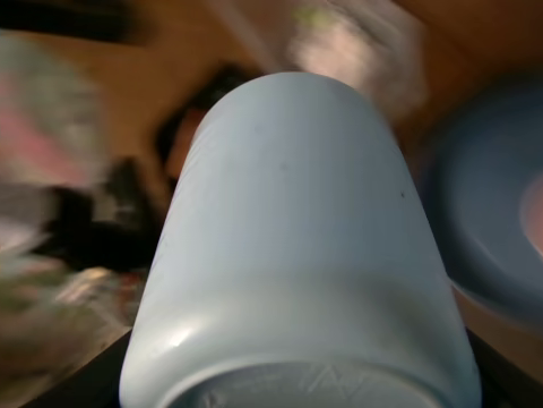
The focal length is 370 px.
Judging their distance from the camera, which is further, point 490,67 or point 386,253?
point 490,67

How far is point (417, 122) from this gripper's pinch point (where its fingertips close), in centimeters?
35.4

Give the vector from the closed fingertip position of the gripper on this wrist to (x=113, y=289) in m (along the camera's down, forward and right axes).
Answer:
(0.081, 0.409, -0.216)

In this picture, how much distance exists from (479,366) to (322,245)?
0.038 meters

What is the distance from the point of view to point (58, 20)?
152 mm

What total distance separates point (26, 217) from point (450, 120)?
46.8cm

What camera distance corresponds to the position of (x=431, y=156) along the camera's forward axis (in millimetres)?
366

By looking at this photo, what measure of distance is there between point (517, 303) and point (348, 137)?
11.49 inches

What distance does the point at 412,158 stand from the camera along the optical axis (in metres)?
0.379

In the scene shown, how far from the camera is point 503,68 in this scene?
360 millimetres

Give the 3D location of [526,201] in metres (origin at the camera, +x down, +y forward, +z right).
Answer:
(-0.002, 0.308, 0.222)

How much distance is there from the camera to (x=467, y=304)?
31.1 centimetres

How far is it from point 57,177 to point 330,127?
1063mm

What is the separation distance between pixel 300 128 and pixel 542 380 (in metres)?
0.312

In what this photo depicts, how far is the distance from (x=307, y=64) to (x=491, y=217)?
0.855 ft

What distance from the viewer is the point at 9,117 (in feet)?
2.910

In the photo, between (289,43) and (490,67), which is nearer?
(490,67)

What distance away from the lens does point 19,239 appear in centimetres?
40.4

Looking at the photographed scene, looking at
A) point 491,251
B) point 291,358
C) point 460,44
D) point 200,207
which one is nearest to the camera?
point 291,358

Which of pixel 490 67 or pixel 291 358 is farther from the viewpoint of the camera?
pixel 490 67

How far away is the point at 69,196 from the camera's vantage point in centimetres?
47.9

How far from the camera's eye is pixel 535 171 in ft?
1.023

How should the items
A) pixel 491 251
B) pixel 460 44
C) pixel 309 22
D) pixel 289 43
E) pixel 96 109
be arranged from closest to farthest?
pixel 491 251 < pixel 460 44 < pixel 309 22 < pixel 289 43 < pixel 96 109

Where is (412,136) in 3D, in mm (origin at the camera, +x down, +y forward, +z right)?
(-72, 387, 152)

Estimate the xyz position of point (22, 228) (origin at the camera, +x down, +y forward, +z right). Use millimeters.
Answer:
(26, 406, -269)

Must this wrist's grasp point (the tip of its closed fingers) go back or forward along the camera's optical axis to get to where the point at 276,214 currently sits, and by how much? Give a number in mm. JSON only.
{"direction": "back", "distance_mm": 32}

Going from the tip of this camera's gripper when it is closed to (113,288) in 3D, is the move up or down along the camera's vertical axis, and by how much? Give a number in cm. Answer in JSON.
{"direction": "down", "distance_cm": 8.0}
